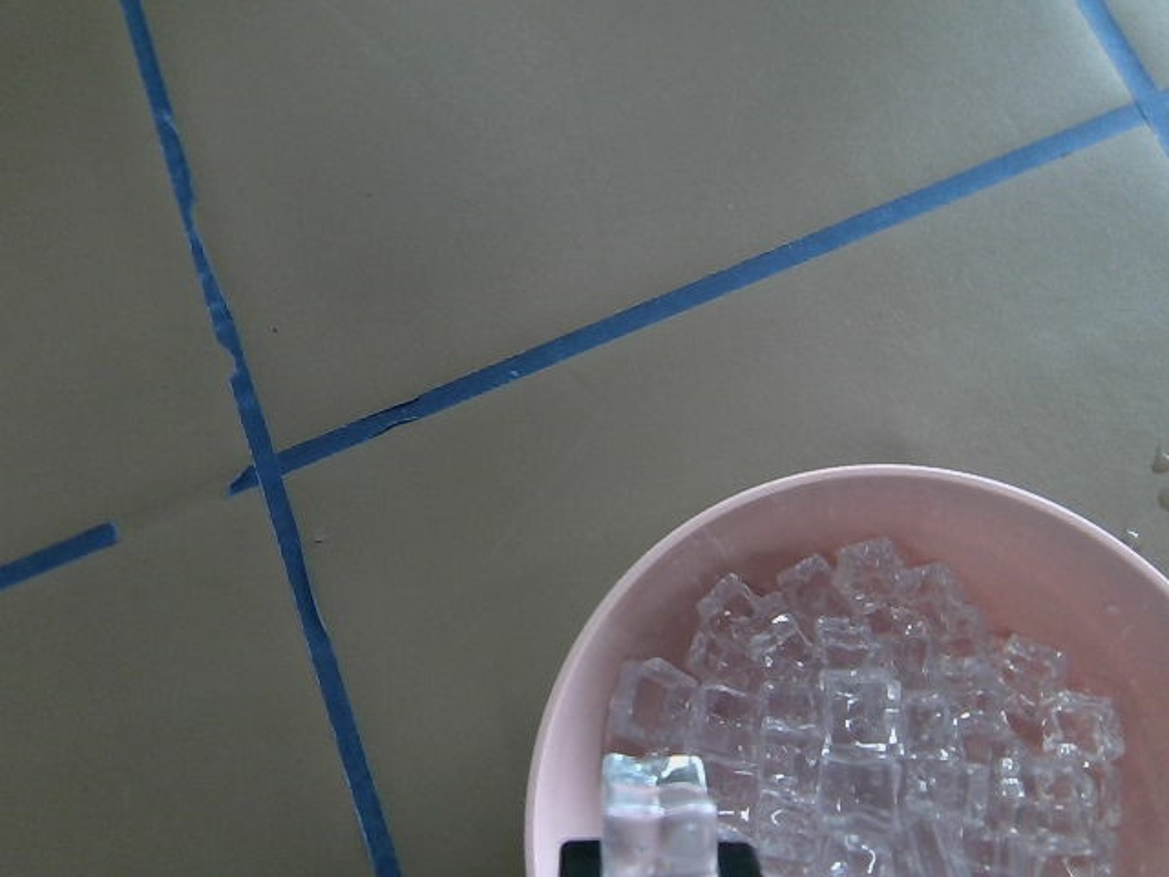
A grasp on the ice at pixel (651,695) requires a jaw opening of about 26 millimetres.
